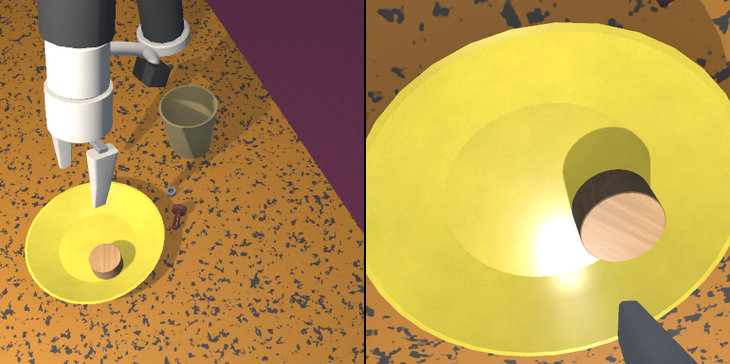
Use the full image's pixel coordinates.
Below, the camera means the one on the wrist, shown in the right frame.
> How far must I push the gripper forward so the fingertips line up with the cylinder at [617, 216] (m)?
0.072m more.
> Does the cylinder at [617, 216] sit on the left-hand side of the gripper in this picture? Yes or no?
no
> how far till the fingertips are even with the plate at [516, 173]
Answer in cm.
Approximately 8.5cm.
